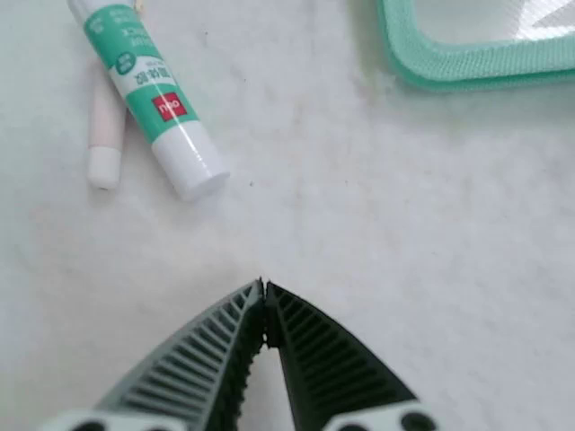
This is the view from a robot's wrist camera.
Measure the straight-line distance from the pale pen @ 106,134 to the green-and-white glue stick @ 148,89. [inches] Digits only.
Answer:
1.3
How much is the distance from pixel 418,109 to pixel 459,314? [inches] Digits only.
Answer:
3.5
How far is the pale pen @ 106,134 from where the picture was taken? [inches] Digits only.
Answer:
7.3
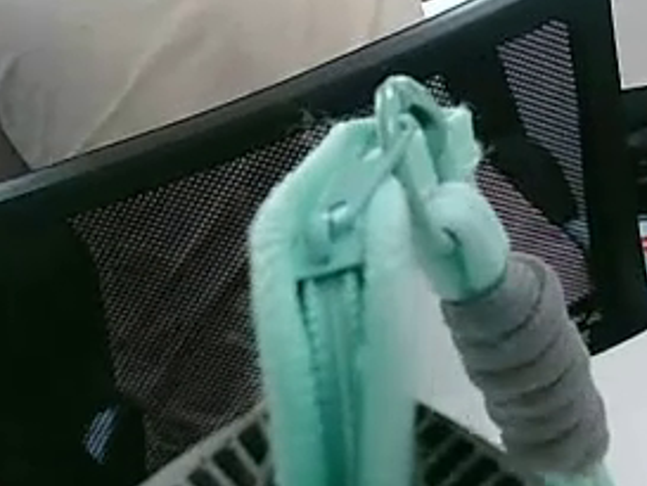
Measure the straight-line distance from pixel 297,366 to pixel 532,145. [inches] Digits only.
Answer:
21.1
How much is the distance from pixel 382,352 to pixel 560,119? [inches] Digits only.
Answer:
21.1
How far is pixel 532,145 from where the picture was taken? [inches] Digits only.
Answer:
24.9
